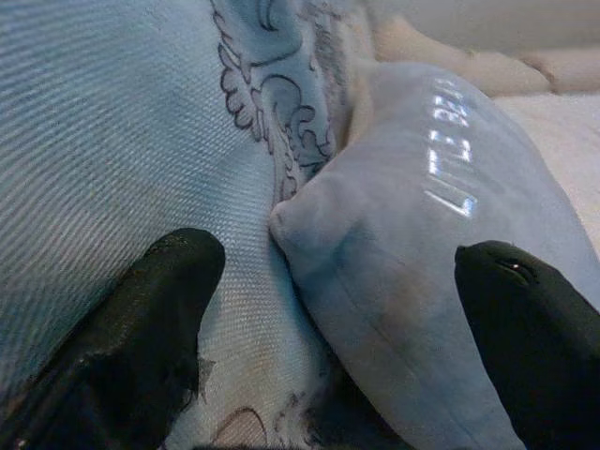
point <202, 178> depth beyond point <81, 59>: 3.8 cm
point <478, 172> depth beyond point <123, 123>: 10.6 cm
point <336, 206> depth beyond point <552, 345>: 9.1 cm
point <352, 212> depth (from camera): 15.7 cm
